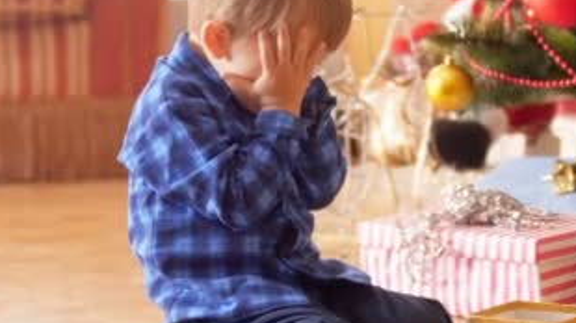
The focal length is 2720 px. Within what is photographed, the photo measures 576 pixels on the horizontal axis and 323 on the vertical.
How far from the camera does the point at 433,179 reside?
5.19 m

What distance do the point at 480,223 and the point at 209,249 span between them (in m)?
0.74

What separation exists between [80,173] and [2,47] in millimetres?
320

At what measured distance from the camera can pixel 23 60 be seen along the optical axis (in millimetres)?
5573

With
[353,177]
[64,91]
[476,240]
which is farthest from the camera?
[64,91]

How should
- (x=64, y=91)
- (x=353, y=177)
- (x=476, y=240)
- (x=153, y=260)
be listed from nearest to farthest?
(x=153, y=260) < (x=476, y=240) < (x=353, y=177) < (x=64, y=91)

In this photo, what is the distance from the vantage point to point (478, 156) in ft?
15.9

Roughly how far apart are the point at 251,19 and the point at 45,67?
2.92 metres

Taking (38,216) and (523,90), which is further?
(38,216)

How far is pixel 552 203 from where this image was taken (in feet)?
12.0

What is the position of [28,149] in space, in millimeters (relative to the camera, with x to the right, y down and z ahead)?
(-533, -25, 5588)

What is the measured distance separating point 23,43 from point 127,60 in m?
0.27

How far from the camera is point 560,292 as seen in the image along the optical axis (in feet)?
10.9

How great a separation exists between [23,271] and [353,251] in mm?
529

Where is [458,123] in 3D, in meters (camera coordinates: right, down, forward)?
(0.30, -0.07, 4.80)

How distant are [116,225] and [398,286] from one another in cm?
119

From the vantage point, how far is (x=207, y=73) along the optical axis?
9.14 feet

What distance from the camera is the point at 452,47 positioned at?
386cm

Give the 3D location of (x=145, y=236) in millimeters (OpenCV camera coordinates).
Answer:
(-147, 78, 2815)

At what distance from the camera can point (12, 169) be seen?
18.2 ft

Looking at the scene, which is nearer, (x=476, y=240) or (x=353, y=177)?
(x=476, y=240)

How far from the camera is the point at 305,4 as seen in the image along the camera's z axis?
2726 millimetres

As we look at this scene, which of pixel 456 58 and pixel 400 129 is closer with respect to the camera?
pixel 456 58
